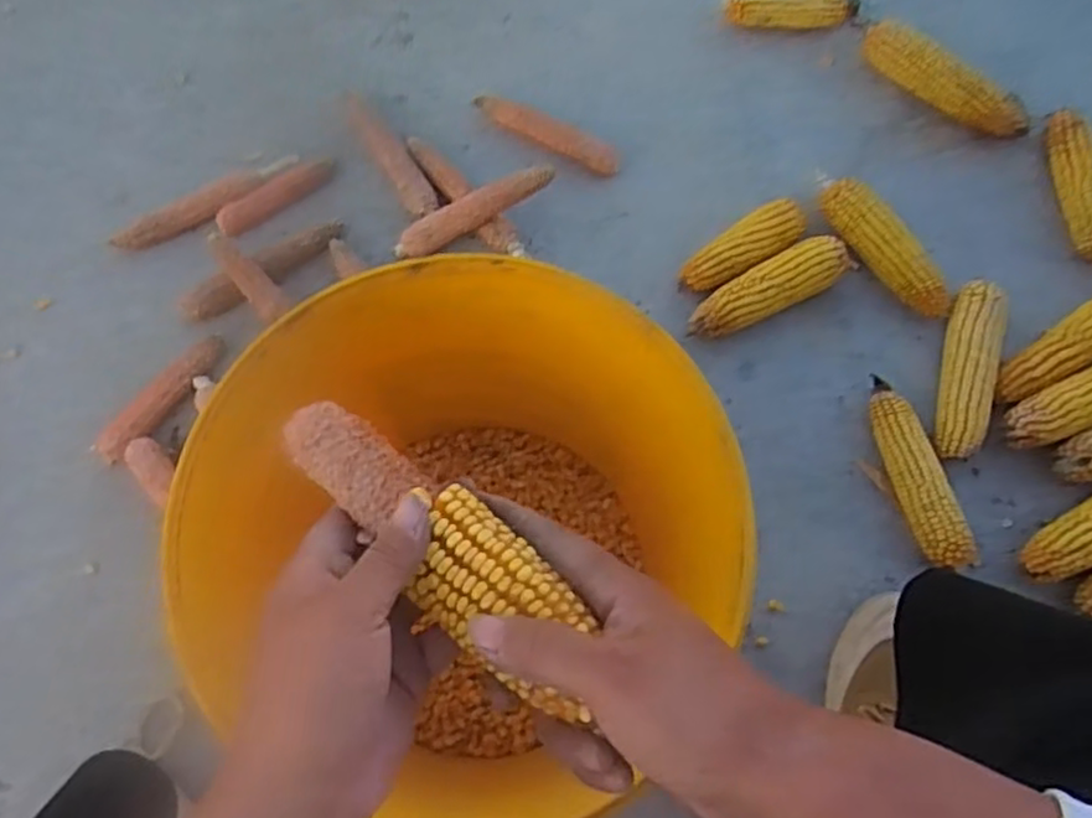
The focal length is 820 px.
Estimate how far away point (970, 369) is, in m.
0.757
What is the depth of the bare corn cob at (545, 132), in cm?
89.0
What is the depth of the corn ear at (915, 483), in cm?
74.8
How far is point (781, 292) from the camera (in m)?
0.789
